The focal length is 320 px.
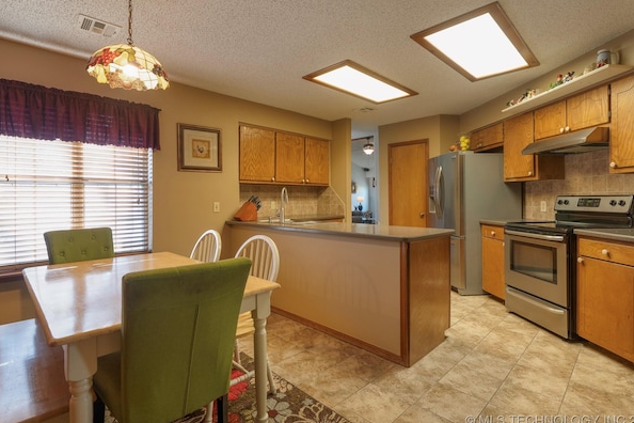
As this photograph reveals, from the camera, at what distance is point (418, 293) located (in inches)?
88.4

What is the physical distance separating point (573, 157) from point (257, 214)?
3.42 meters

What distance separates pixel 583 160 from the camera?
3000 mm

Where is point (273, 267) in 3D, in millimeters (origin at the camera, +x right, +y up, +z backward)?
(-241, -312, -1802)

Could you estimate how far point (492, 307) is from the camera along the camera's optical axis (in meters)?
3.33

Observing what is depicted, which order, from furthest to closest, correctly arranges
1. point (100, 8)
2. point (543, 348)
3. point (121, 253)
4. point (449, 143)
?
point (449, 143), point (121, 253), point (543, 348), point (100, 8)

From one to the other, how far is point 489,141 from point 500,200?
730 millimetres

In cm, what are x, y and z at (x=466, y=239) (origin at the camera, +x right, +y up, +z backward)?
(173, -33, -371)

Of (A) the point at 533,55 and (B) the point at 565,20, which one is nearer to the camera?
(B) the point at 565,20

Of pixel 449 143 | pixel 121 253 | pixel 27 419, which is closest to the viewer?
pixel 27 419

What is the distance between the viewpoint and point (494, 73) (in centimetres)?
298

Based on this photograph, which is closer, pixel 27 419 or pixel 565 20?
pixel 27 419

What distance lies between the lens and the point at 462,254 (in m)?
3.74

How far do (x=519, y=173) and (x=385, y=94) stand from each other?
65.6 inches

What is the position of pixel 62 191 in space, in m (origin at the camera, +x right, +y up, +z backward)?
(-2.15, 0.17, -2.72)

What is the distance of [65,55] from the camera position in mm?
2631

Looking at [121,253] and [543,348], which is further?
[121,253]

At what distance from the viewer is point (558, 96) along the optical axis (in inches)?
110

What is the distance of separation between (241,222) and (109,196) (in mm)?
1255

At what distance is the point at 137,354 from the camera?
1.04m

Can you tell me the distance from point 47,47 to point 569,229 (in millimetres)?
4302

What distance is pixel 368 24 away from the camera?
2.20 m

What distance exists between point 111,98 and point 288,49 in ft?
5.40
